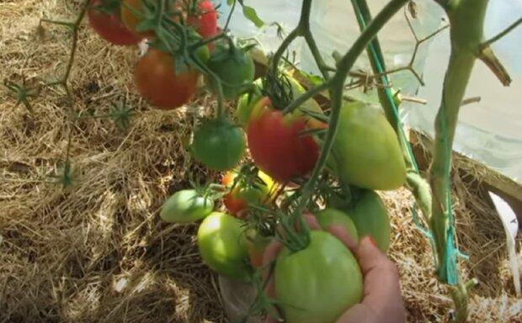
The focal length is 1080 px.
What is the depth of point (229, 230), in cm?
99.8
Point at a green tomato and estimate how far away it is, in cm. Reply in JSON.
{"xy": [367, 150], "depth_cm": 83.5}
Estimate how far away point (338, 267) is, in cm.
75.3
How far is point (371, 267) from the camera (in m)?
0.78
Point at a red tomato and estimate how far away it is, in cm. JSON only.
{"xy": [281, 142], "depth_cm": 81.5}
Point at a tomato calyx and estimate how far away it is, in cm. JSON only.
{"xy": [278, 89], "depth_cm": 83.9}
